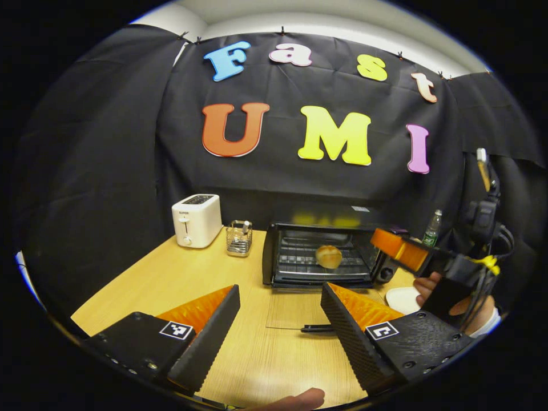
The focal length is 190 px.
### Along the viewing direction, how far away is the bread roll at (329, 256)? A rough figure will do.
Maybe 39 cm.

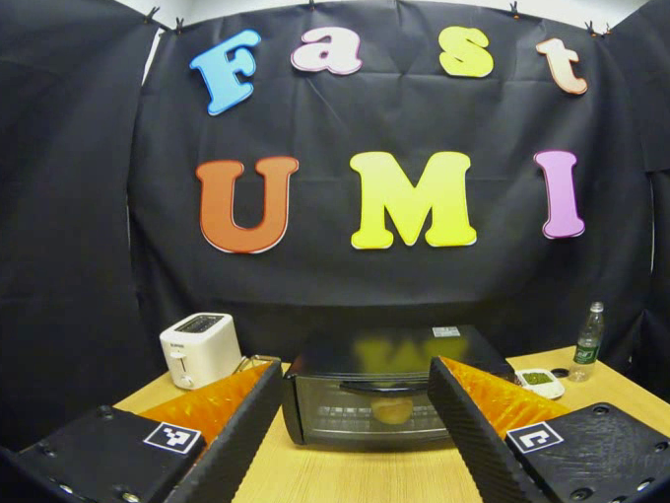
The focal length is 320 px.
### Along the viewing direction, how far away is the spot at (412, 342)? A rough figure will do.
Maybe 48 cm.

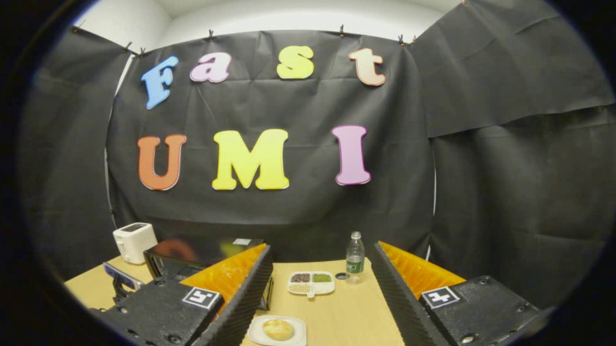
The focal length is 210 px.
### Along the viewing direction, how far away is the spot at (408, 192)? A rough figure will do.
Maybe 97 cm.

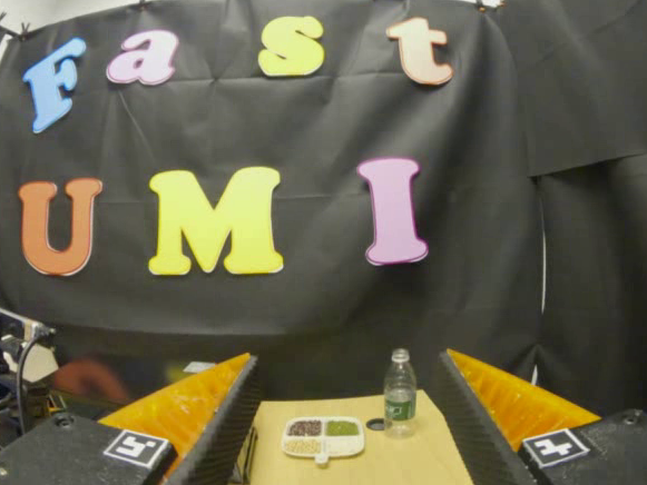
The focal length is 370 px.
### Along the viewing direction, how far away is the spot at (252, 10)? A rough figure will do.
Maybe 96 cm.

